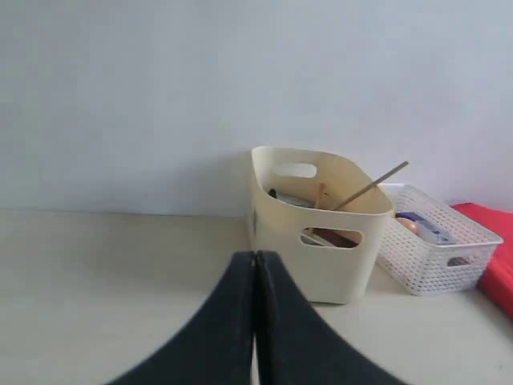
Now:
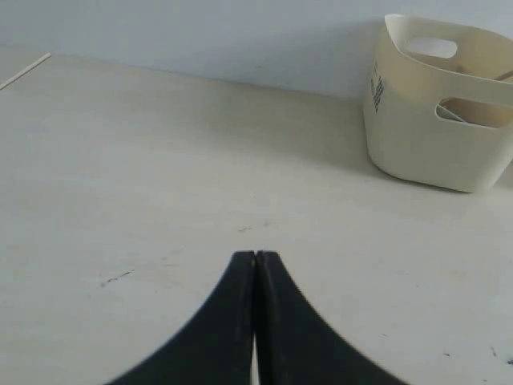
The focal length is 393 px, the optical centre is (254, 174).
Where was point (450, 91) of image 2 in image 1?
[308, 222]
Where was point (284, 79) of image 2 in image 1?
[171, 206]
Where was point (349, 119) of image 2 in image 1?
[234, 240]
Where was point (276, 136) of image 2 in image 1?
[164, 271]
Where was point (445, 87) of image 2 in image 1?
[303, 220]
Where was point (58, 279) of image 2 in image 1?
out of view
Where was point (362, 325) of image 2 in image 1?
out of view
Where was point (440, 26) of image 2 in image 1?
[300, 153]
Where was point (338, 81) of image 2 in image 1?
[222, 203]
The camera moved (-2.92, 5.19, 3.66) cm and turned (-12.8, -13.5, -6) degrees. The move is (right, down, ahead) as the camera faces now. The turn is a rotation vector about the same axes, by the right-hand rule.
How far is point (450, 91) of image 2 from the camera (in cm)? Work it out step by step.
Same point in image 1: (308, 222)
Lens distortion: small
Without the rotation = (308, 222) rotated by (12.8, 13.5, 6) degrees = (406, 145)
Shift in y = 145 − 91 = 54 px
Pixels from centre = 145 − 174 = -29 px
Depth = (focal length × move down − pixels from centre × move ahead) / shift = (393 × 5.19 − (-29) × 3.66) / 54 = (2039.67 − (-106.14)) / 54 = 2145.81 / 54 = 39.7 cm
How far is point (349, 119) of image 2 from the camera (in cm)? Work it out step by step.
Same point in image 1: (234, 240)
Lens distortion: small
Without the rotation = (234, 240) rotated by (12.8, 13.5, 6) degrees = (325, 154)
Shift in y = 154 − 119 = 35 px
Pixels from centre = 154 − 174 = -20 px
Depth = (focal length × move down − pixels from centre × move ahead) / shift = (393 × 5.19 − (-20) × 3.66) / 35 = (2039.67 − (-73.2)) / 35 = 2112.87 / 35 = 60.4 cm
